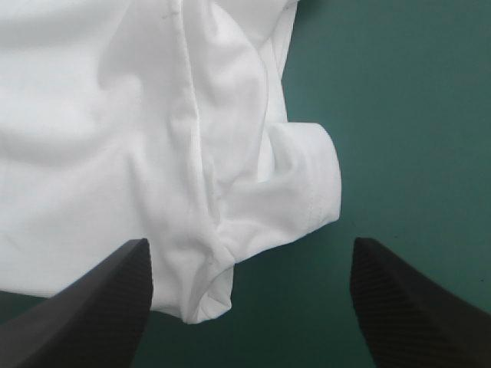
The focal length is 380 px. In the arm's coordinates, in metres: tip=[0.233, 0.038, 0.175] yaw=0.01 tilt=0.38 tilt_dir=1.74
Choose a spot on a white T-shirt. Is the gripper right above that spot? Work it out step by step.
White T-shirt: at (146, 128)
Going straight down, the gripper lands at: (255, 232)
Error right in the picture ≈ -0.061 m
Error up in the picture ≈ 0.053 m
Picture right, in the arm's axes = (cos(yaw), sin(yaw)) = (cos(0.01), sin(0.01)) = (1.000, 0.010)
Picture up, in the arm's axes = (-sin(yaw), cos(yaw)) = (-0.010, 1.000)
Move = error right × picture right + error up × picture up = -0.061 × (1.000, 0.010) + 0.053 × (-0.010, 1.000) = (-0.062, 0.052) m
Target = tip + move = (0.233, 0.038) + (-0.062, 0.052) = (0.171, 0.090) m
Length of the move = √((-0.062)² + 0.052²) = 0.081 m
Lined up (within 0.02 m)? 0.081 ≥ 0.02, so no
